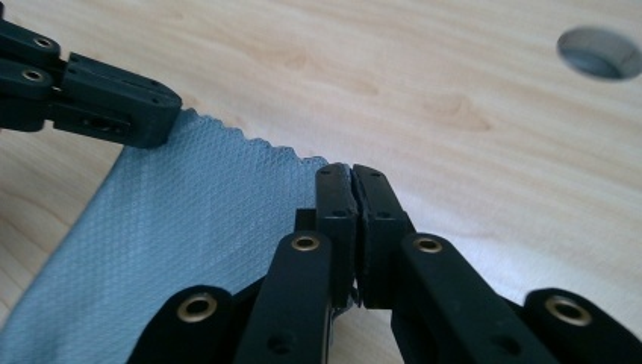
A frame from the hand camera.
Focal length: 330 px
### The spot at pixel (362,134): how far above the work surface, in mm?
The spot at pixel (362,134) is 0 millimetres above the work surface.

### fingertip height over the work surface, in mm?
The tool tip's height over the work surface is 50 millimetres.

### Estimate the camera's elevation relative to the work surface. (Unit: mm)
The lens's height over the work surface is 153 millimetres.

